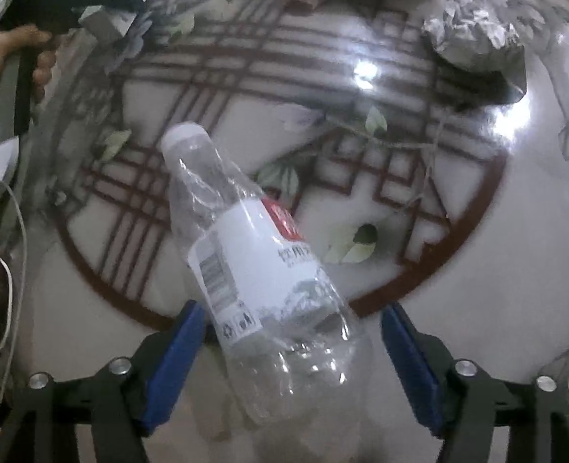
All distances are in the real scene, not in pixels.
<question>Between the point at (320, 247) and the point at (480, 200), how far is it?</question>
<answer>0.103 metres</answer>
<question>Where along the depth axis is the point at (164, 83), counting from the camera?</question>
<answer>0.227 metres</answer>
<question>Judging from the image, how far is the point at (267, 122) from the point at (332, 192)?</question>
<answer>0.067 metres</answer>
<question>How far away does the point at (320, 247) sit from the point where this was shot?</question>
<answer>0.172 metres</answer>
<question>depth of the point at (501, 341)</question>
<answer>0.138 metres</answer>
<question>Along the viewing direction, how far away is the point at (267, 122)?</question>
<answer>0.196 metres</answer>
